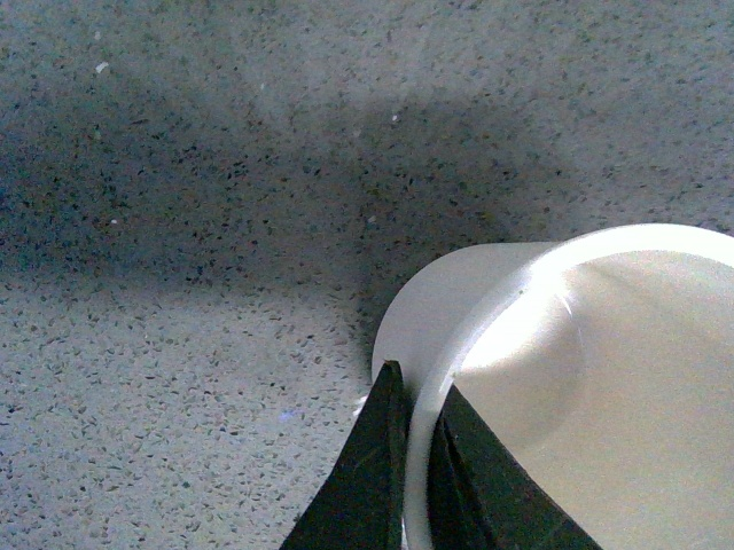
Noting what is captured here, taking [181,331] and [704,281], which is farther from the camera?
[181,331]

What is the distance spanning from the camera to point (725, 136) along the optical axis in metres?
0.182

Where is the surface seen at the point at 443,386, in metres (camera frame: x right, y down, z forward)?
(0.013, 0.018, 0.078)

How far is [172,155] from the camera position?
0.542ft

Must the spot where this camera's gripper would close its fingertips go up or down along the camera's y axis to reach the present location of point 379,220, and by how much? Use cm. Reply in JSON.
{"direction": "up", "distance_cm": 4.4}

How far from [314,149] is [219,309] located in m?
0.068

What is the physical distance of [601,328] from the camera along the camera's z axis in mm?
157

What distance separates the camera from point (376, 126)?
169 mm

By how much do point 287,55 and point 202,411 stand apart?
134 millimetres

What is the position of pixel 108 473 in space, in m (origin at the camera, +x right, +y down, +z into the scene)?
(-0.094, 0.070, 0.165)

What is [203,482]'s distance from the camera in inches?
6.63

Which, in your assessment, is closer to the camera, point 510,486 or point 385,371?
point 510,486

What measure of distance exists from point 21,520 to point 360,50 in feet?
0.686

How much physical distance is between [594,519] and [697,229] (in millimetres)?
90

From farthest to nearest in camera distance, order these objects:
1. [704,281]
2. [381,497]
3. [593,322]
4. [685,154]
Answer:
[685,154] → [593,322] → [704,281] → [381,497]

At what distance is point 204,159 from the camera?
0.166 m

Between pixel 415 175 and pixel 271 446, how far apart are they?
11.4 centimetres

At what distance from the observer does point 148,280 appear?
166 mm

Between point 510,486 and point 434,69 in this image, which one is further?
point 434,69

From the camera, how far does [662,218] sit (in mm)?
181

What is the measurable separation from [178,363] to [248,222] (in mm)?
58

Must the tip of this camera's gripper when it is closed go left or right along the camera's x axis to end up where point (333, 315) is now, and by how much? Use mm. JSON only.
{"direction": "left", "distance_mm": 21}

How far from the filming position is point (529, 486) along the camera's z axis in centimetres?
6.6

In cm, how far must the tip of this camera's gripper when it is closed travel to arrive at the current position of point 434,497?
3.0

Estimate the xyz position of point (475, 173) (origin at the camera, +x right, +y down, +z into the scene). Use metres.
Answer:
(0.041, -0.041, 0.173)

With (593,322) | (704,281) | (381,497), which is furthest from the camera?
(593,322)

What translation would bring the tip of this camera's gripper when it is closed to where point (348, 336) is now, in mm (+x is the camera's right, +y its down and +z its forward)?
(-16, -1, 68)
